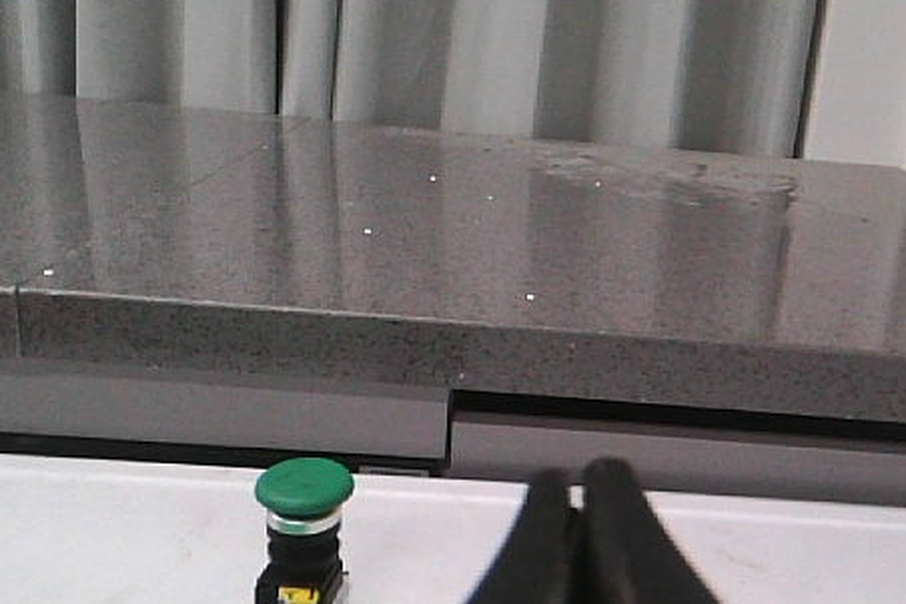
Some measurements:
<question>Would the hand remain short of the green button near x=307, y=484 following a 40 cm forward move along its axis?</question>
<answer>no</answer>
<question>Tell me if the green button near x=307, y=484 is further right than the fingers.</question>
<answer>no</answer>
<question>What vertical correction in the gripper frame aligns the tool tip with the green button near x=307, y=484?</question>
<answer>down 15.0 cm</answer>
